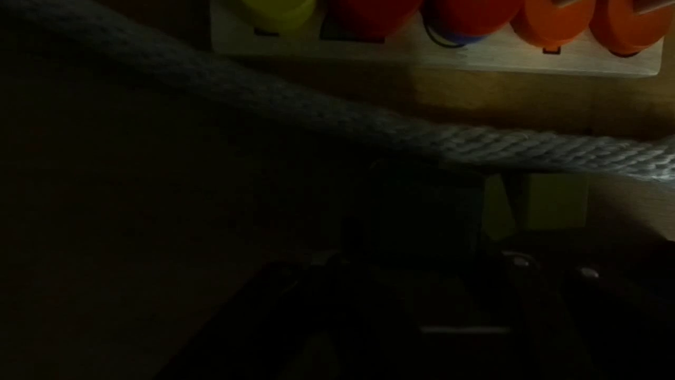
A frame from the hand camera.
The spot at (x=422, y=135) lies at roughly 174 millimetres from the camera.
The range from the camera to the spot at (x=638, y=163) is 192 millimetres.
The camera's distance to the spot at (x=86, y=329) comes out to 174 millimetres.
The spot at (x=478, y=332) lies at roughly 97 millimetres from the camera.
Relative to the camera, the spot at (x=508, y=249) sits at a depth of 204 millimetres.
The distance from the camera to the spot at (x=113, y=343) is 177 millimetres.
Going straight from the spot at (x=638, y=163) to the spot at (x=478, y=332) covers 156 millimetres.
